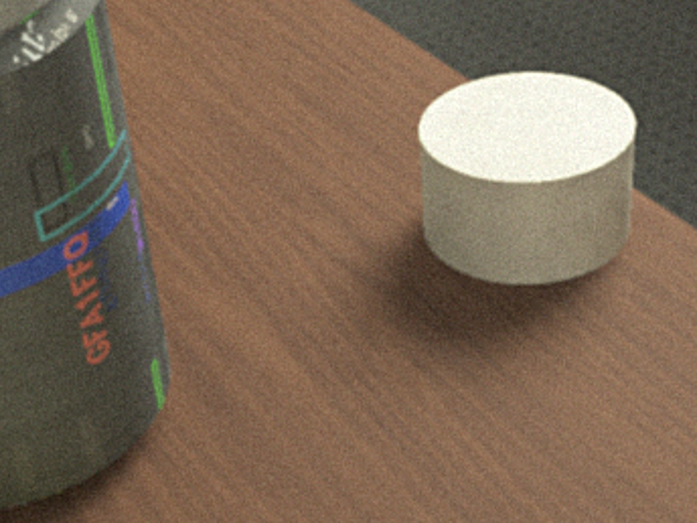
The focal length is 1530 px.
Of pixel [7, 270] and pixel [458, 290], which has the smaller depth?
Pixel [7, 270]
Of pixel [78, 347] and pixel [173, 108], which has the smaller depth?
Pixel [78, 347]
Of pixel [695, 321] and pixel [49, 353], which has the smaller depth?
Pixel [49, 353]
